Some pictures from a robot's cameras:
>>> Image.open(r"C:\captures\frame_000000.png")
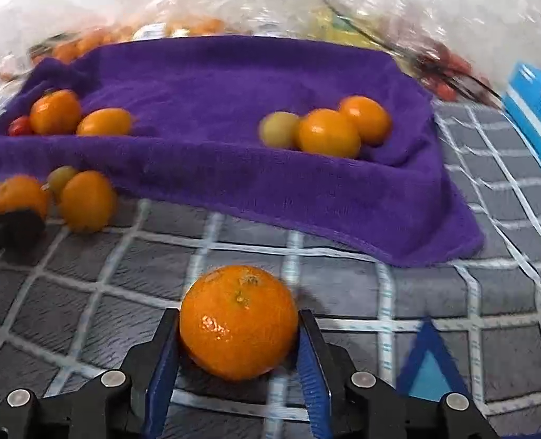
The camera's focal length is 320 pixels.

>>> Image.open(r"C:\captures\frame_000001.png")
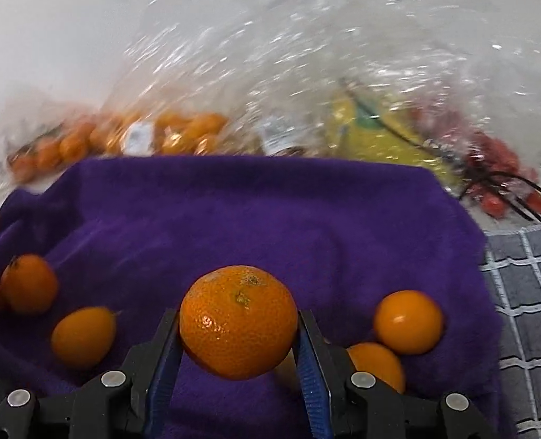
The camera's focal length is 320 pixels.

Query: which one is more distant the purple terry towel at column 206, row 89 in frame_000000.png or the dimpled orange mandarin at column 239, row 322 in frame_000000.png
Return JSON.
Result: {"estimate": "purple terry towel"}
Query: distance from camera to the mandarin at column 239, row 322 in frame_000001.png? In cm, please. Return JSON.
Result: {"estimate_cm": 9.7}
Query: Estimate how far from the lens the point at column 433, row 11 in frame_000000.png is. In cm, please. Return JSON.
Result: {"estimate_cm": 25.7}
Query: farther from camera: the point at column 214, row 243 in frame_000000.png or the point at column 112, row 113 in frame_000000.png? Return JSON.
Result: {"estimate": "point at column 112, row 113 in frame_000000.png"}
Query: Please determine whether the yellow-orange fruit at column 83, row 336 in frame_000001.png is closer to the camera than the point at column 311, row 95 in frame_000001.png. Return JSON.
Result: {"estimate": true}
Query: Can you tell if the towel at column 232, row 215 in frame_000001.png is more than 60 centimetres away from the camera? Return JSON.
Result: {"estimate": false}
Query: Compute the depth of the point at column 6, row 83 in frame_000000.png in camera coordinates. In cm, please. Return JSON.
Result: {"estimate_cm": 38.1}
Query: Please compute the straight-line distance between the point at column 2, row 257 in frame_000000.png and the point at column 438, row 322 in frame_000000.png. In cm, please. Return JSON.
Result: {"estimate_cm": 22.8}
